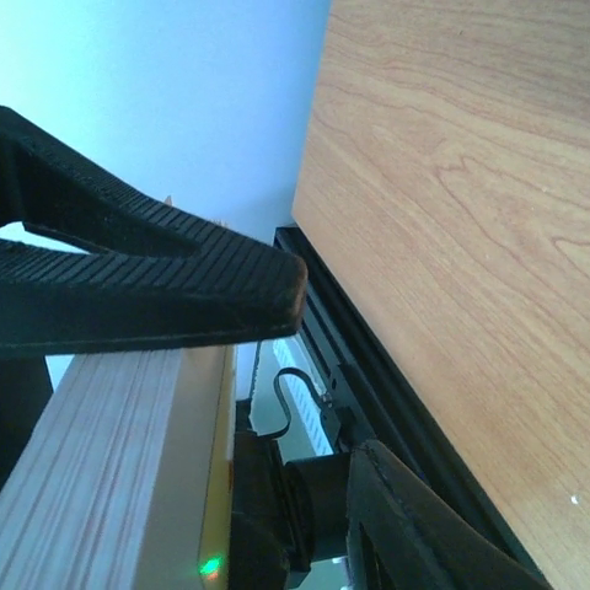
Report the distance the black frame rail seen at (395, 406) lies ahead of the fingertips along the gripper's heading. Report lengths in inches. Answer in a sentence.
Along the gripper's pointing direction, the black frame rail seen at (395, 406) lies ahead of the fingertips by 7.5 inches.

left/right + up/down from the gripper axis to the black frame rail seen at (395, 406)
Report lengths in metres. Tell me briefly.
The gripper should go 0.095 metres right and 0.137 metres down.

